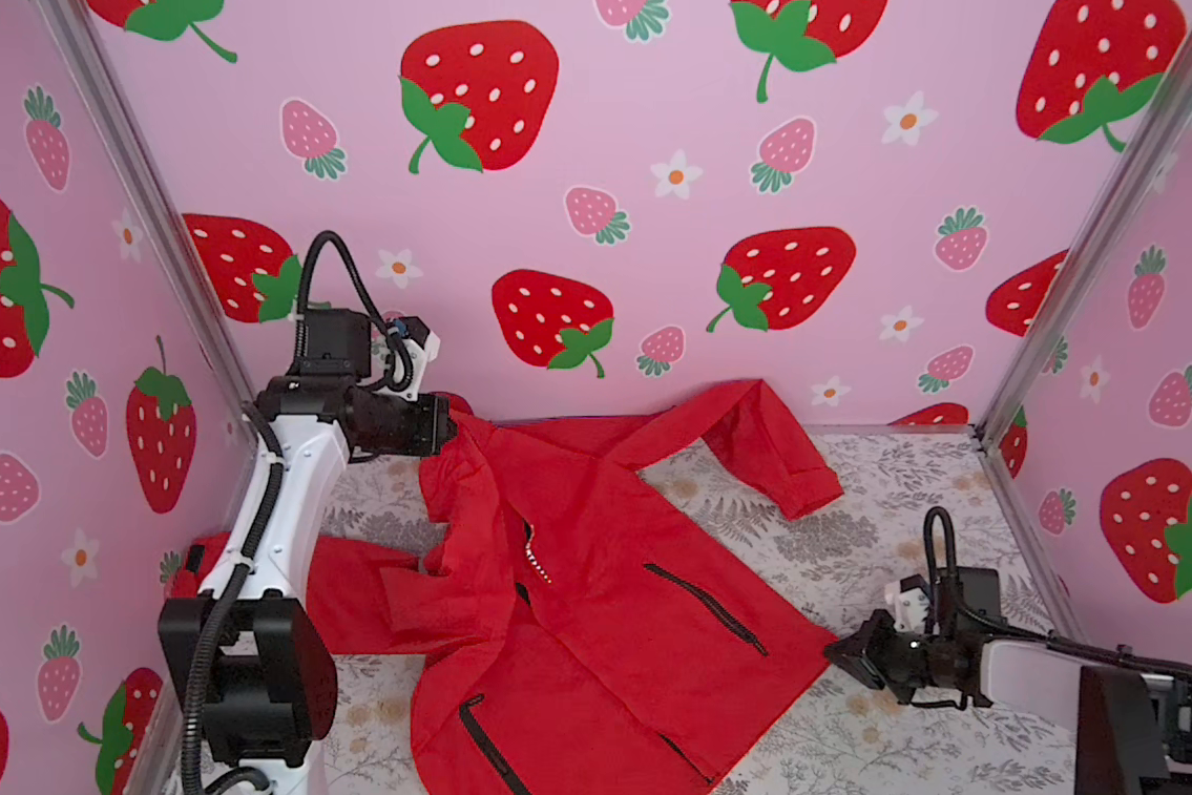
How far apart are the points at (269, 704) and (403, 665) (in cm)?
44.7
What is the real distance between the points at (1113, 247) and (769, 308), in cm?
43.5
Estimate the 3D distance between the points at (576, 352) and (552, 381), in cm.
5.8
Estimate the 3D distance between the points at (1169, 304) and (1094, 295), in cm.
14.3
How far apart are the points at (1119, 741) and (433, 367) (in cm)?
68.4
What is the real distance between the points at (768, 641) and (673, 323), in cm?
47.4
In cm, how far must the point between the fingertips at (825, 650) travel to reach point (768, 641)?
7.2
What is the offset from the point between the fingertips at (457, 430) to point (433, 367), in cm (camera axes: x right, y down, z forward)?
-1.5, -6.2, -7.0
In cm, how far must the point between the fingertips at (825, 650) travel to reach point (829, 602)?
9.7
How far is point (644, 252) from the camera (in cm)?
103.2
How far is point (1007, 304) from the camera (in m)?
1.086
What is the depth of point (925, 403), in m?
1.239
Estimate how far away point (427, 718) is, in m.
0.885
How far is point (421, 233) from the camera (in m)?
1.008
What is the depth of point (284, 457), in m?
0.601
